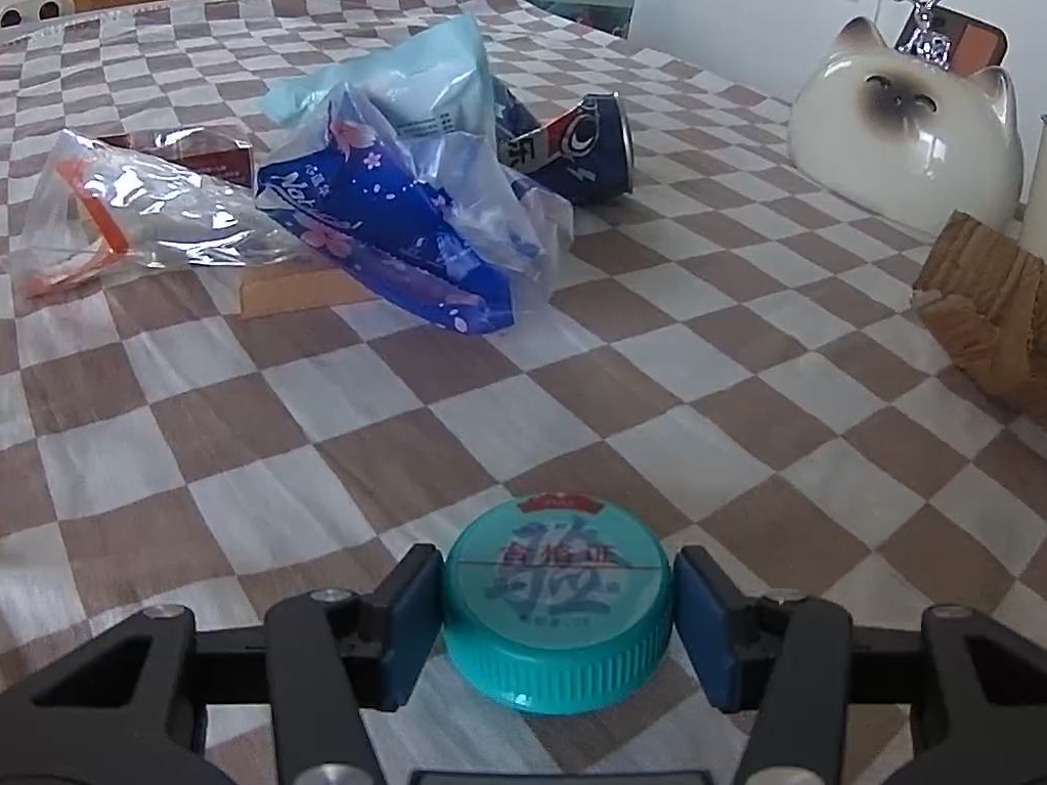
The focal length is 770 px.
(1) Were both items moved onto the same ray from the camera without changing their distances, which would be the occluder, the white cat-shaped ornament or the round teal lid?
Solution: the round teal lid
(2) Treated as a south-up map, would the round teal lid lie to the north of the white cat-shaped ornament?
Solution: yes
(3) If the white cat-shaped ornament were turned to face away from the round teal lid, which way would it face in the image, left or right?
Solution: right
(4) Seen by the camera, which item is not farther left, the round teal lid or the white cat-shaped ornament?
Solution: the white cat-shaped ornament
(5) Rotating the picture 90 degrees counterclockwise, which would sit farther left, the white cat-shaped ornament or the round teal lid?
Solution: the white cat-shaped ornament
